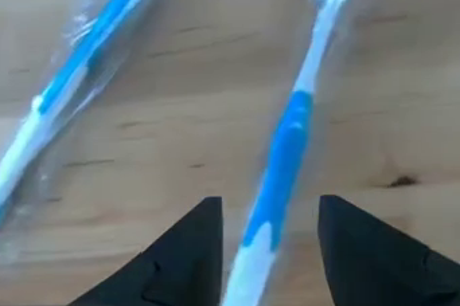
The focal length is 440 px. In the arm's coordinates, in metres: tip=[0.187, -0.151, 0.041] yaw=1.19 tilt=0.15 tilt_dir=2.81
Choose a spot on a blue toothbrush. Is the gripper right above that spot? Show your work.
Blue toothbrush: at (297, 137)
Going straight down, the gripper lands at: (264, 153)
Gap right in the picture: about 0.013 m
Gap up in the picture: about 0.006 m
Picture right, in the arm's axes = (cos(yaw), sin(yaw)) = (cos(1.19), sin(1.19)) = (0.372, 0.928)
Picture up, in the arm's axes = (-sin(yaw), cos(yaw)) = (-0.928, 0.372)
Move = gap right * picture right + gap up * picture up = 0.013 * (0.372, 0.928) + 0.006 * (-0.928, 0.372) = (-0.001, 0.014) m
New position = tip + move = (0.187, -0.151) + (-0.001, 0.014) = (0.186, -0.137) m
Distance to move = sqrt((-0.001)^2 + 0.014^2) = 0.014 m
Lined up (within 0.02 m)? 0.014 < 0.02, so yes
